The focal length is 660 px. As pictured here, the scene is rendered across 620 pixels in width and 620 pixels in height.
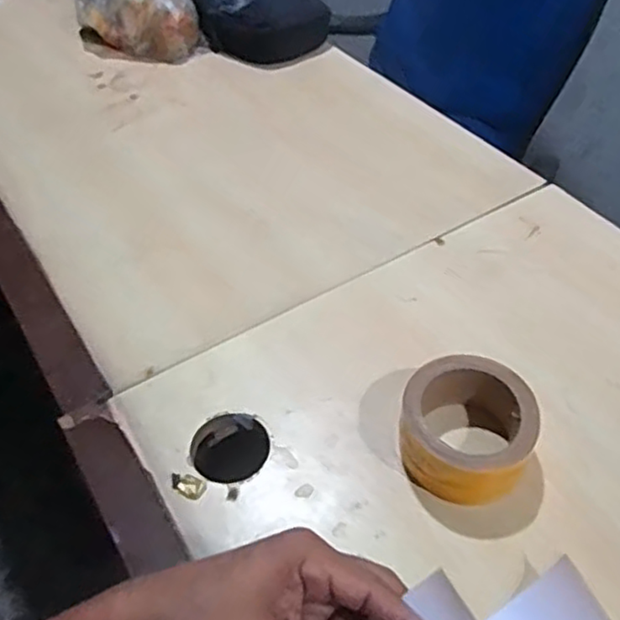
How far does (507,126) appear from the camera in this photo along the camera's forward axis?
1.151 m

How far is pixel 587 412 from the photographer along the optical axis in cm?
54.1

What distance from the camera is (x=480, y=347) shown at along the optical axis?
23.72 inches

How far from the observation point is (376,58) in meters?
1.465

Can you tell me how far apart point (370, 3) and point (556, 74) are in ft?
4.156

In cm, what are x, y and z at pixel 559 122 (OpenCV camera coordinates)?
(61.9, -46.4, 158.7)

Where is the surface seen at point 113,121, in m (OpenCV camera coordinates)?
(-0.267, -0.258, 0.908)

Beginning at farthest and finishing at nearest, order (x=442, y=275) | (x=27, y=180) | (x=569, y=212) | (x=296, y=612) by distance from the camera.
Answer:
1. (x=27, y=180)
2. (x=569, y=212)
3. (x=442, y=275)
4. (x=296, y=612)

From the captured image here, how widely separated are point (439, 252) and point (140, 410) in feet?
1.105

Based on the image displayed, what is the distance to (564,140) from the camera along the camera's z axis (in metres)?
1.590

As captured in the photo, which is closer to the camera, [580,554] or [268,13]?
[580,554]

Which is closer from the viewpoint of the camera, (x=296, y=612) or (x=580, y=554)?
(x=296, y=612)

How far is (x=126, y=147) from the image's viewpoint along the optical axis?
85.7 cm

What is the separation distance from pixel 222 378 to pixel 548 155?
1321 mm

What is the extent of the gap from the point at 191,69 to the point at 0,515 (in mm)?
963

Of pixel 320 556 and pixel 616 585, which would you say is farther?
pixel 616 585

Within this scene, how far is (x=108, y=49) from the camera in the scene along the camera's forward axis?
1.052 m

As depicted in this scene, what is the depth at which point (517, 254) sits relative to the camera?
68.0 cm

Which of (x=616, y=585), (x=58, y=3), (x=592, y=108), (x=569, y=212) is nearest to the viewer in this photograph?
(x=616, y=585)

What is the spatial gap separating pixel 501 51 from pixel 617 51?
43.2 cm

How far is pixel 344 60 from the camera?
1010 mm

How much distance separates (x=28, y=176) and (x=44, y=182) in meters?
0.027

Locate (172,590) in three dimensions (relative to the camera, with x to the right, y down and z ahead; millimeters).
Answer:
(-66, 135, 325)
